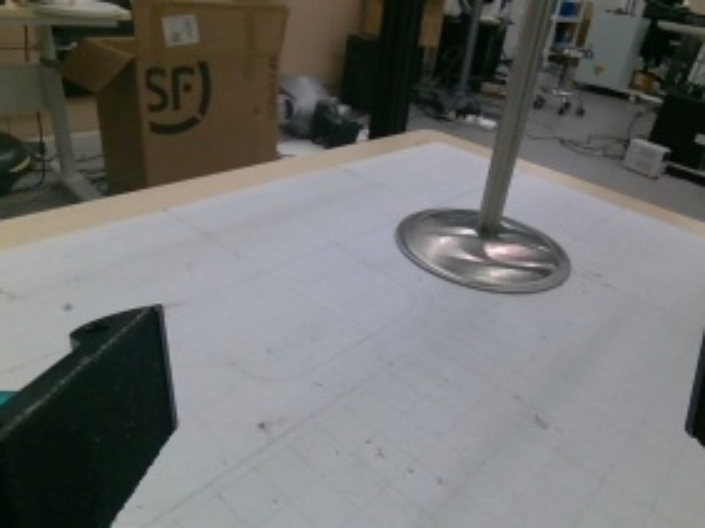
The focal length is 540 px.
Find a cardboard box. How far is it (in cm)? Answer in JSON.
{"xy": [180, 80], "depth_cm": 156.9}
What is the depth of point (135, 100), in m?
1.510
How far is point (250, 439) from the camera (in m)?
0.257
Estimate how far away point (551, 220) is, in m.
0.554
